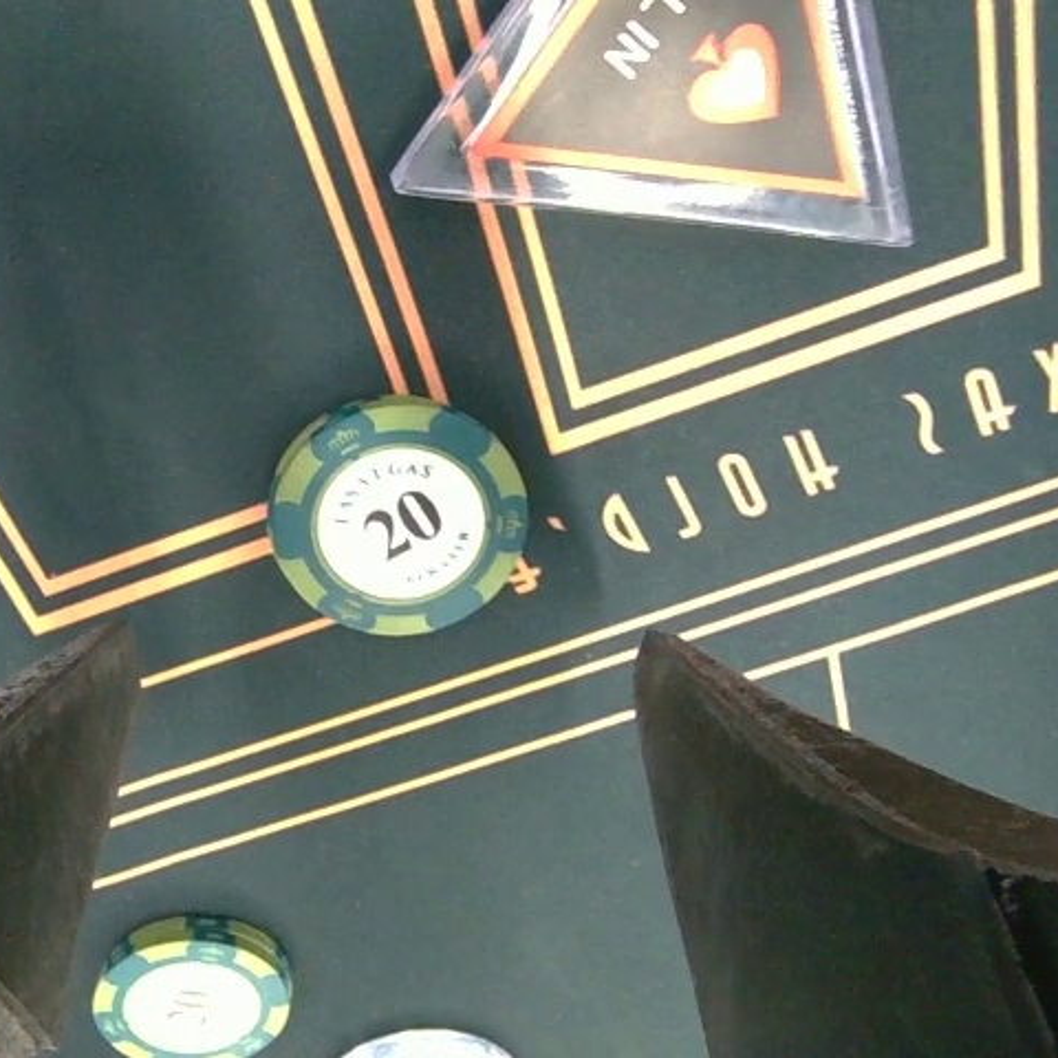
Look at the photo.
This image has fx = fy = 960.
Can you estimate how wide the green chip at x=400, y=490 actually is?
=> 40 millimeters
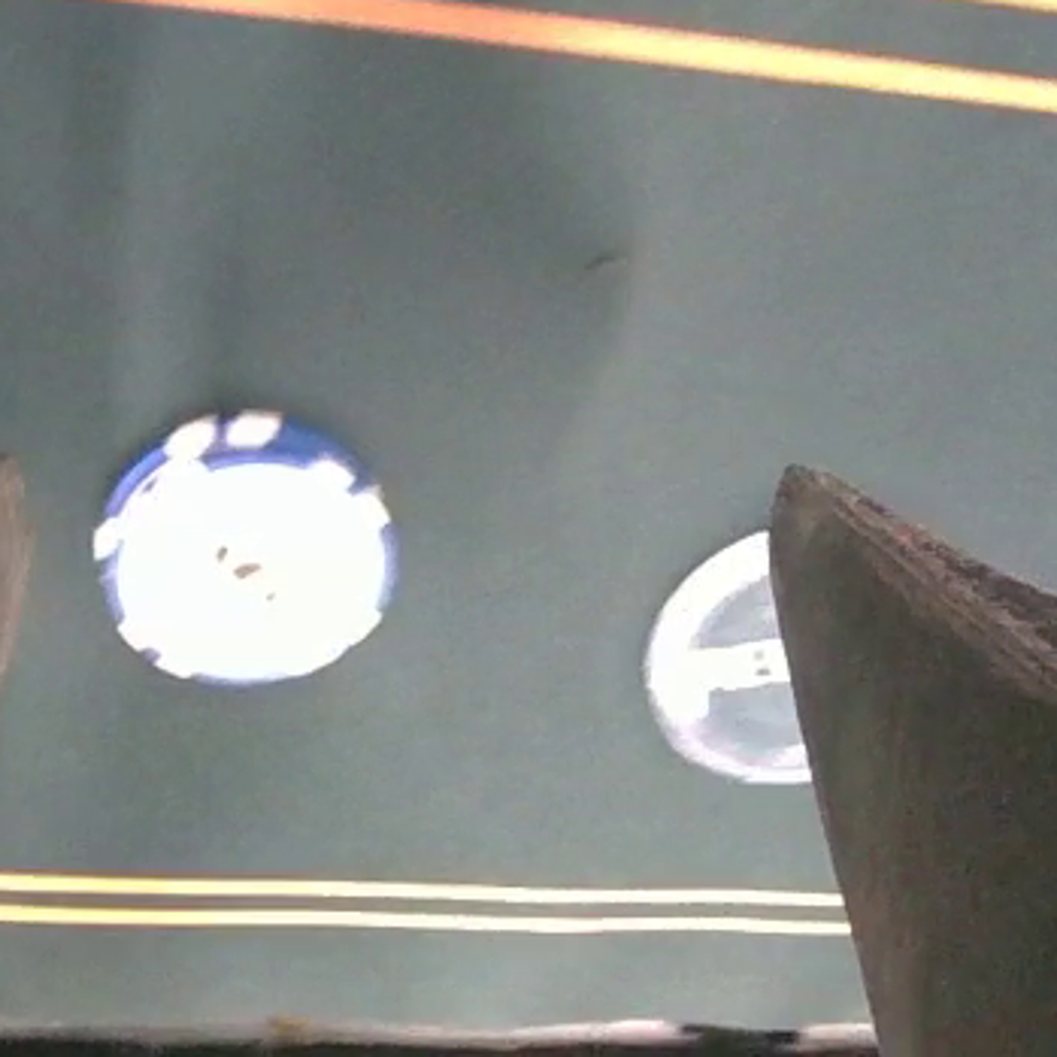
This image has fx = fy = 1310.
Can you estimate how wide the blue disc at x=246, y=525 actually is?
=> 40 millimeters
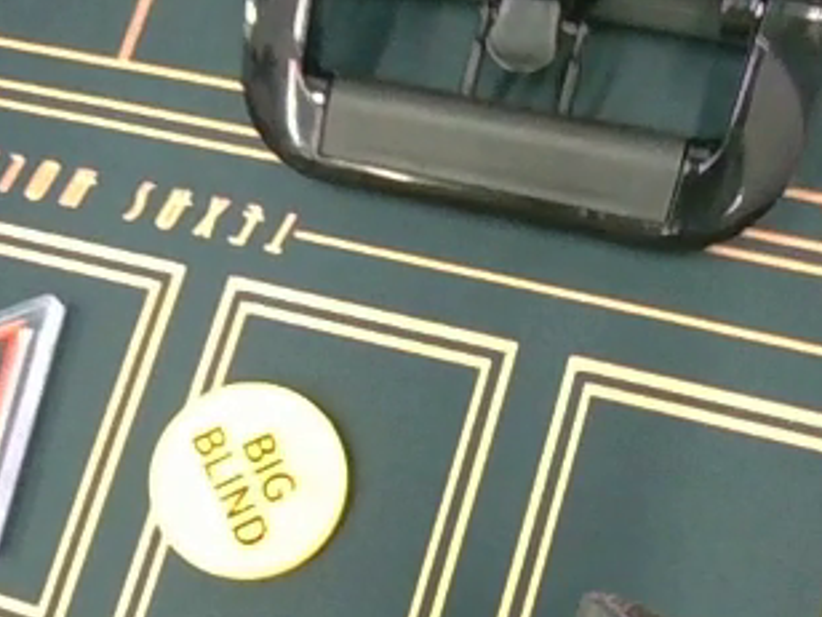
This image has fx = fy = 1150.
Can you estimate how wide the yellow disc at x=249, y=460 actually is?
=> 51 millimeters
